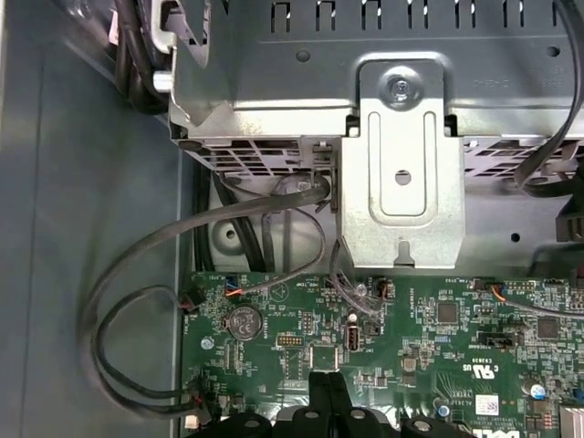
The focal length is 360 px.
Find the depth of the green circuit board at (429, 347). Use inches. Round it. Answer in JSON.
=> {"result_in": 8}
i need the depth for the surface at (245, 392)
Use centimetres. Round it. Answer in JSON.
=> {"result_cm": 22}
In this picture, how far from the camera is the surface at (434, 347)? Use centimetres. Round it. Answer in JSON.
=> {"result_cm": 21}
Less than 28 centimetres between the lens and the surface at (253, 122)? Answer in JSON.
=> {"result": true}
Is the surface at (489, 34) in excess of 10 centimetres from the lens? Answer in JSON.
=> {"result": true}
